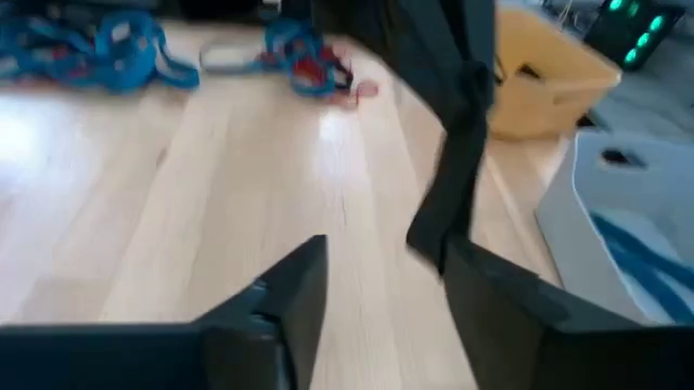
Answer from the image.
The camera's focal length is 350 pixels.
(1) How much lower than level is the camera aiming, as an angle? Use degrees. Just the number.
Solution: 47
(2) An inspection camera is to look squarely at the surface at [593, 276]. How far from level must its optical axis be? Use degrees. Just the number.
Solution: 7
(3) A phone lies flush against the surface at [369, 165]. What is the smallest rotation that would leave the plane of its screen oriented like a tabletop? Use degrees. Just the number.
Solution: 0
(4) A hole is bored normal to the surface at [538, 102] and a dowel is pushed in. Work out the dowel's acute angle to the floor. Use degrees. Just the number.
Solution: 10
